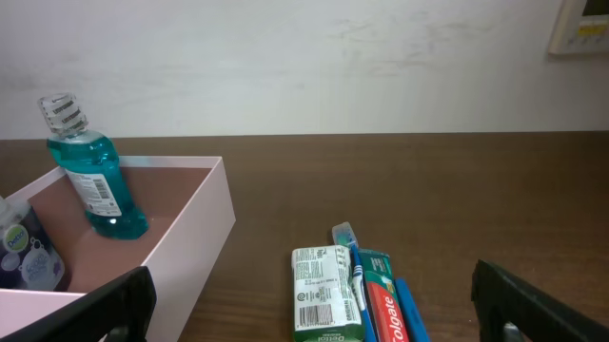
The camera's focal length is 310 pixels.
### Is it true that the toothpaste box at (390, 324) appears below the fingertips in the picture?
yes

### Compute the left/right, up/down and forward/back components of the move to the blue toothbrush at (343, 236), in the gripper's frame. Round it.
right 5 cm, down 14 cm, forward 21 cm

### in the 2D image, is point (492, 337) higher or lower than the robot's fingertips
lower

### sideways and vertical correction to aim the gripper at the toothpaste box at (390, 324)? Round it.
right 7 cm, down 14 cm

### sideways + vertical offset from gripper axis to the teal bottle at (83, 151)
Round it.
left 22 cm, down 4 cm

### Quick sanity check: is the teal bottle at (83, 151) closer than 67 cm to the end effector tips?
yes

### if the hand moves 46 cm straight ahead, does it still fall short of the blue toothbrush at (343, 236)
no

